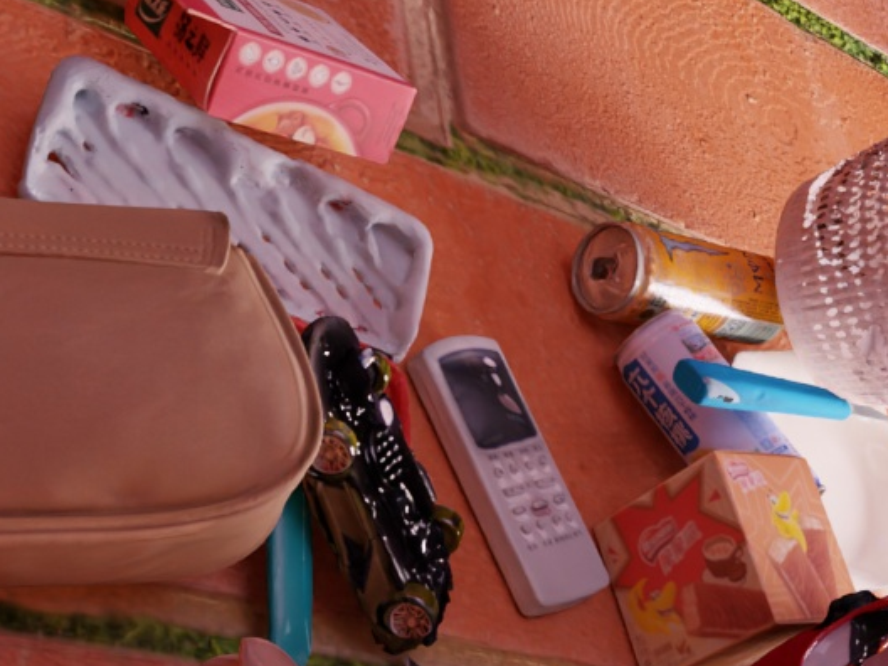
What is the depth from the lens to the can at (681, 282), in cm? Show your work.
Edges: (571, 266), (778, 300)
Physical size across the line of sight ≈ 12.7 cm
Apparent size = sqrt((778 - 571)^2 + (300 - 266)^2) = 210 px
Focal length ≈ 1540 px
Distance = focal length * physical size / apparent size = 1540 * 12.7 / 210 = 93.1 cm
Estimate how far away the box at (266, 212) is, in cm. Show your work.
Edges: (42, 95), (418, 333)
Physical size across the line of sight ≈ 20.0 cm
Apparent size = sqrt((418 - 42)^2 + (333 - 95)^2) = 445 px
Distance = focal length * physical size / apparent size = 1540 * 20.0 / 445 = 69.2 cm
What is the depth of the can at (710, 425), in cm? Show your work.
Edges: (661, 312), (773, 454)
Physical size across the line of sight ≈ 10.2 cm
Apparent size = sqrt((773 - 661)^2 + (454 - 312)^2) = 181 px
Distance = focal length * physical size / apparent size = 1540 * 10.2 / 181 = 86.8 cm
